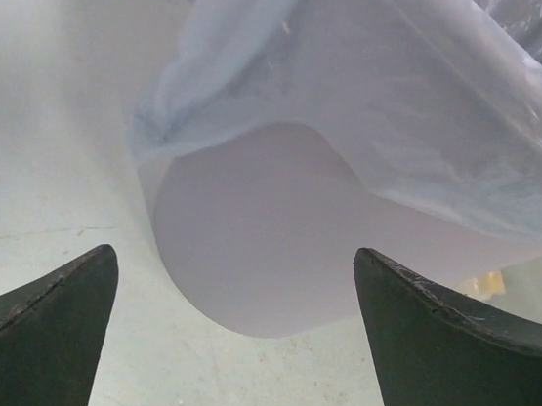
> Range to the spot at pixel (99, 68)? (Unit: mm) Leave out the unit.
397
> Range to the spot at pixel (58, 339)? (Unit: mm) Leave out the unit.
100
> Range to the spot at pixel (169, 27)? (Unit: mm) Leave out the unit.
482
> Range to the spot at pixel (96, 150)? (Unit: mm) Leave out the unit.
350
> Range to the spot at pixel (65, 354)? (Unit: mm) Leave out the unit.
104
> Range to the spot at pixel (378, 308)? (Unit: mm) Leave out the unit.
128
